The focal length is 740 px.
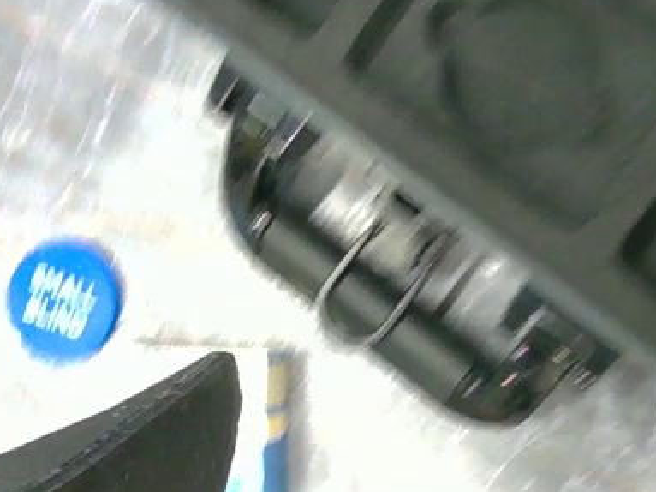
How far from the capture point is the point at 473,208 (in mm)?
219

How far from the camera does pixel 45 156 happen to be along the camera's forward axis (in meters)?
0.331

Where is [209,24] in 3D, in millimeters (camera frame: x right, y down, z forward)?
(-36, -71, 252)

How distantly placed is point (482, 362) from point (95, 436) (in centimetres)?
16.8

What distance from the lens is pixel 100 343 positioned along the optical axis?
313 millimetres

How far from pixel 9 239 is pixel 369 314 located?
0.542 feet

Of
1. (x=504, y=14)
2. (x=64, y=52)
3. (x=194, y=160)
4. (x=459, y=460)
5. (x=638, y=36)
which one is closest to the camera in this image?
(x=638, y=36)

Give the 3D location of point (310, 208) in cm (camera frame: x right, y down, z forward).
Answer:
(-0.5, -1.4, 28.6)

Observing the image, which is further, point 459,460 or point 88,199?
point 88,199

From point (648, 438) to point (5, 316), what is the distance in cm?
26.1

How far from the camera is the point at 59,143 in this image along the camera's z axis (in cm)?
32.9

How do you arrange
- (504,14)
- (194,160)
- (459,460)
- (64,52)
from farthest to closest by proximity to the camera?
(64,52) → (194,160) → (459,460) → (504,14)

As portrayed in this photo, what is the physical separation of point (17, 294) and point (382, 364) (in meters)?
0.161

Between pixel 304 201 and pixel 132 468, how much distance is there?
0.624ft

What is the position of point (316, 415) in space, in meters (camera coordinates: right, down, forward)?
(-0.004, 0.065, 0.285)

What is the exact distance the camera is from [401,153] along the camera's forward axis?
22.7 centimetres

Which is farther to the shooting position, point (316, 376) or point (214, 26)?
point (316, 376)

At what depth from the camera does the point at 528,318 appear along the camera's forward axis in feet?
0.713

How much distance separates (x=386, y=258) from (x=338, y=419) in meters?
0.069

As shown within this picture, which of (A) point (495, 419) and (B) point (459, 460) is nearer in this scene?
(A) point (495, 419)

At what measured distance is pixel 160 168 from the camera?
0.314 m

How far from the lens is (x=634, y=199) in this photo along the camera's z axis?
0.204m

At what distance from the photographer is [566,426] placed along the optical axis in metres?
0.255
